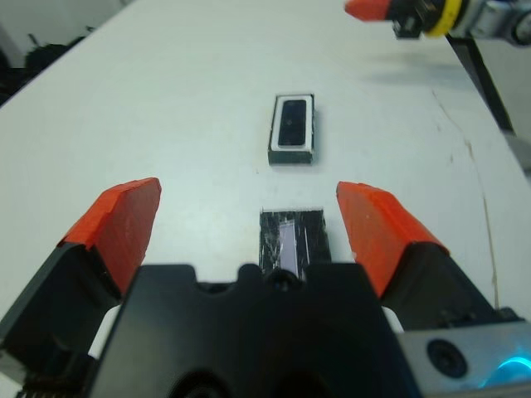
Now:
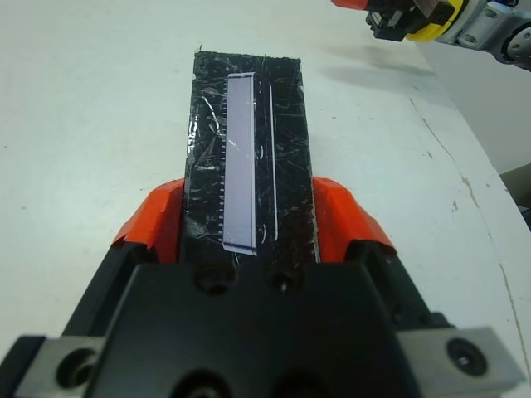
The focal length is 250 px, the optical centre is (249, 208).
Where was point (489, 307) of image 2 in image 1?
[459, 221]
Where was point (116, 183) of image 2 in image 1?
[224, 156]
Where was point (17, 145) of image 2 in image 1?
[177, 141]
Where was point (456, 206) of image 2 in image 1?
[452, 160]
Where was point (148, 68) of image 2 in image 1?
[239, 94]
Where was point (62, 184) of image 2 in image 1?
[199, 157]
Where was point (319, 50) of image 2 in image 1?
[359, 62]
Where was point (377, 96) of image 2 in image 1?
[403, 90]
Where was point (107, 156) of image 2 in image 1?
[219, 143]
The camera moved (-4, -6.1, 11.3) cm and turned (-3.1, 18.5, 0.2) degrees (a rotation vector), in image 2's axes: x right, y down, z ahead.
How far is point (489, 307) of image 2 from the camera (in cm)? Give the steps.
Match in image 1: (459, 221)
Lens distortion: too large to triangulate
Depth by eye: about 14.6 cm
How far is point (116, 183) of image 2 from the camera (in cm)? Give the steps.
Match in image 1: (224, 156)
Lens distortion: small
Corrected for the turn = (224, 156) rotated by (3.1, -18.5, -0.2) degrees = (135, 136)
Disparity in y = 136 - 183 = -47 px
Pixels from centre = 136 - 208 = -72 px
Depth = (focal length * move down - pixels from centre * move ahead) / disparity = (250 * (-6.1) - (-72) * 11.3) / (-47) = (-1525 - (-813.6)) / (-47) = -711.4 / (-47) = 15.1 cm
